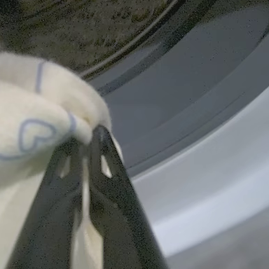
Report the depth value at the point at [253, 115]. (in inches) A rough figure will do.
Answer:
approx. 8 inches
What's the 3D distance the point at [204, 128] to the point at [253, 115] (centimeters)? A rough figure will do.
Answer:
approx. 3 centimeters
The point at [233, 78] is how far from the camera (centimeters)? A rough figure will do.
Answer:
approx. 16 centimeters
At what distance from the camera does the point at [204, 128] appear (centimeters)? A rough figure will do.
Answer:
approx. 19 centimeters
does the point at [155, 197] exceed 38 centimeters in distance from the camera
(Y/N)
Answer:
N
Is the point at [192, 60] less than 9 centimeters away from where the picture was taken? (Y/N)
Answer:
N
